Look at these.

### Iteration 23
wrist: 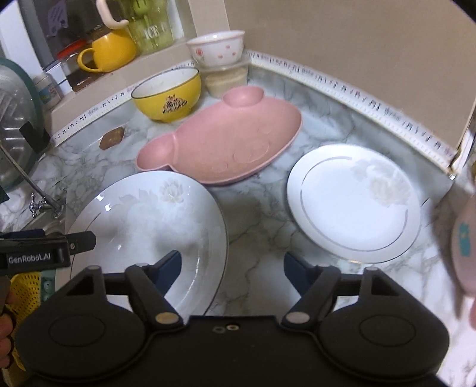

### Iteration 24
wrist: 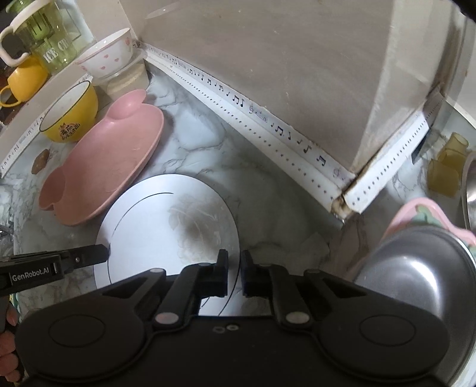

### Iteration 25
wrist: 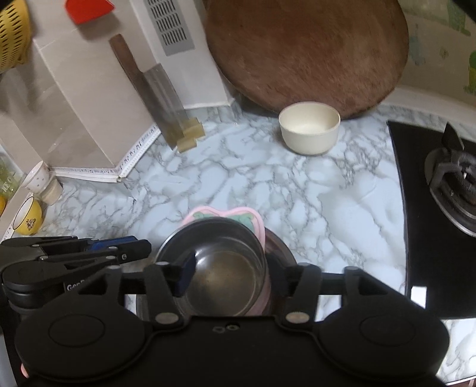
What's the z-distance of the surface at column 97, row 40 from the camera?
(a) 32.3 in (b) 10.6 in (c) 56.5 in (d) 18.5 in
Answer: (b)
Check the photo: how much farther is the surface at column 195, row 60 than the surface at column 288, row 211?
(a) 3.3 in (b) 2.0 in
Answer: (a)
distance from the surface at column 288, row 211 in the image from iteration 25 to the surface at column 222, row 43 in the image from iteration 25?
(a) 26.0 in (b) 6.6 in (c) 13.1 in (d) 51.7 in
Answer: (c)
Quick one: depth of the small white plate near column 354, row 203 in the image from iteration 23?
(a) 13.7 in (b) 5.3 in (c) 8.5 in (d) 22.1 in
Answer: (c)
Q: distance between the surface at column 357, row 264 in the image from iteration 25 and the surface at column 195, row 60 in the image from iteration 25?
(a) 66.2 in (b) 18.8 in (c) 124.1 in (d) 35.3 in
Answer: (b)
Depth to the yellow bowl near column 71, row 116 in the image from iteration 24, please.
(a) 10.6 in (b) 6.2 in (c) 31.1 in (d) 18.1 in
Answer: (a)
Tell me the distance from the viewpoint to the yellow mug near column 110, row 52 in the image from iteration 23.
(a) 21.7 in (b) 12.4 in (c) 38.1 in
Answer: (b)
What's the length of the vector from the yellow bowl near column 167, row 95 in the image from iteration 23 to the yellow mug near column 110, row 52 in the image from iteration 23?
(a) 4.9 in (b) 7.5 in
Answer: (b)
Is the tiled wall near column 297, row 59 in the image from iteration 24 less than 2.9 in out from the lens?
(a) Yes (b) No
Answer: (b)
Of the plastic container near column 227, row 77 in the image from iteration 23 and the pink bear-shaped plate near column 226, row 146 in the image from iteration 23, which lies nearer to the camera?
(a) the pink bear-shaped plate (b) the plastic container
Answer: (a)
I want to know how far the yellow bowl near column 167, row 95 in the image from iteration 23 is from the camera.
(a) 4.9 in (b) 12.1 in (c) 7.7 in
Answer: (b)
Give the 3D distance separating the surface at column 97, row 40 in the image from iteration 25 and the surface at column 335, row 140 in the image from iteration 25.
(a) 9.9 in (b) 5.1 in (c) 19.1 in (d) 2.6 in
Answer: (c)
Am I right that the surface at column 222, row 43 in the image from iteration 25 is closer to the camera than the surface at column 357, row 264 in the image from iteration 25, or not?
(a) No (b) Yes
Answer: (a)
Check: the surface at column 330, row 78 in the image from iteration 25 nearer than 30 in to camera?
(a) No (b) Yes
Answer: (b)
